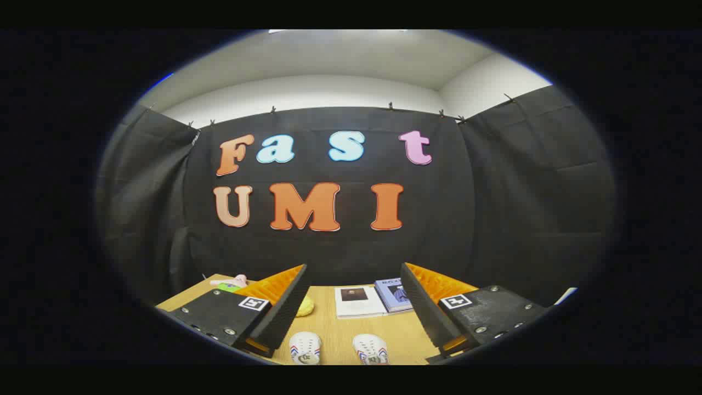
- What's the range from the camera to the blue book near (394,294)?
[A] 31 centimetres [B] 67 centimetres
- [B]
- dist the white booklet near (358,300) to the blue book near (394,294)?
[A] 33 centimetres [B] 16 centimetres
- [B]
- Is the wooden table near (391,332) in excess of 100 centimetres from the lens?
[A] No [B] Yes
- [A]
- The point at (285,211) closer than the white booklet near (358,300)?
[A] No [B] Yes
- [A]
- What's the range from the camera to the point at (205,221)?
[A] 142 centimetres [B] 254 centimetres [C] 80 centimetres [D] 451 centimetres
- [C]
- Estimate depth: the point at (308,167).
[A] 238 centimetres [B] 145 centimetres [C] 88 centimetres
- [C]
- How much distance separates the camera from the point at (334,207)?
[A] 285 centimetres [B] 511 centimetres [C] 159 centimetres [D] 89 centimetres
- [D]
